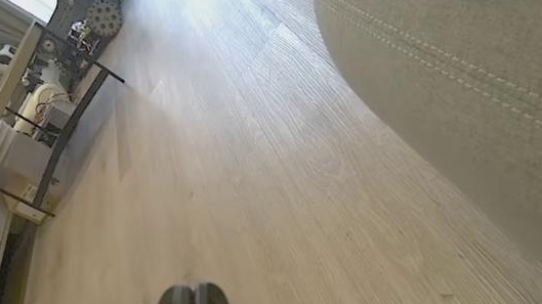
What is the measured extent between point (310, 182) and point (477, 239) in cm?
33.7

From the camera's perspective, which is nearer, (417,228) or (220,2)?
(417,228)

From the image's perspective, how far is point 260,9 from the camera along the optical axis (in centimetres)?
148.3

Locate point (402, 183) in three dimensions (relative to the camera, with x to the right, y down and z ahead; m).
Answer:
(0.179, 0.047, 0.745)

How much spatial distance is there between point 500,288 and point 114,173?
5.094ft

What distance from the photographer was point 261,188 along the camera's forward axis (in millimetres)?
1013

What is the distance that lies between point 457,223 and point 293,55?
0.645 m

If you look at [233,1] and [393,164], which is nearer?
[393,164]

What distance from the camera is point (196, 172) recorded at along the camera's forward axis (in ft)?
4.267

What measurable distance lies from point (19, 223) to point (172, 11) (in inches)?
58.30

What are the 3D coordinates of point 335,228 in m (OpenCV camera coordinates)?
(0.097, 0.120, 0.799)

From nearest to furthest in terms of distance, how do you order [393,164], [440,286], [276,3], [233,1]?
[440,286], [393,164], [276,3], [233,1]

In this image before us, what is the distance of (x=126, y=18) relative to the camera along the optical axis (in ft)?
10.136

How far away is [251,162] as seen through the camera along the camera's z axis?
110.1cm

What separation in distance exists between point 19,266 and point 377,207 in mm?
2232

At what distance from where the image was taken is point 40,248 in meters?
2.249

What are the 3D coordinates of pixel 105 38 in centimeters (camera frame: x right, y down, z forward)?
(-106.4, -72.8, 322.9)

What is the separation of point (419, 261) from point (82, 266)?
130.9 centimetres

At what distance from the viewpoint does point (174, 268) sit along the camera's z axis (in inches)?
44.58

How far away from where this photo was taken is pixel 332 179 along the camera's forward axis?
86.4cm

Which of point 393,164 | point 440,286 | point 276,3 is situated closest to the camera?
point 440,286

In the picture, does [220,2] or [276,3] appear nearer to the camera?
[276,3]

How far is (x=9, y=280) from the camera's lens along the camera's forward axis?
246.4 centimetres
